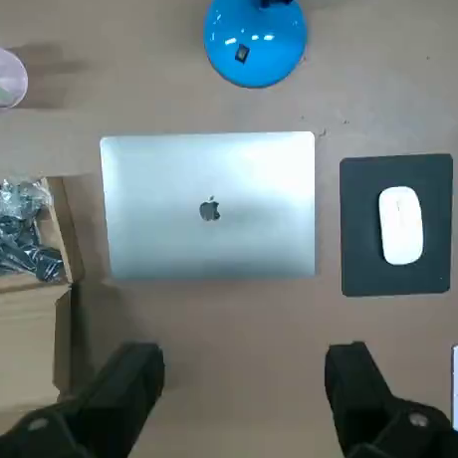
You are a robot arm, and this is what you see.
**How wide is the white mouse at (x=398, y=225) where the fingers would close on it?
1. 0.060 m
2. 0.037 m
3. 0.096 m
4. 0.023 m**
1.

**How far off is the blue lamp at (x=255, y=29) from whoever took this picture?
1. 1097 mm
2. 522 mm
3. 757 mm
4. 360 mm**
2.

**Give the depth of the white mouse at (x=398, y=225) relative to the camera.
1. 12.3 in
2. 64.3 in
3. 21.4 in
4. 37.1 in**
3.

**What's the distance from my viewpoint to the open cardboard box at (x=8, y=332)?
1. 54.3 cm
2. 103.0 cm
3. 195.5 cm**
1.

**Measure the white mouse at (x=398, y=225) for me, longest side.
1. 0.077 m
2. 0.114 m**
2.

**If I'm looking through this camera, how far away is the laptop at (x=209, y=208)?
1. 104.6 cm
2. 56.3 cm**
2.

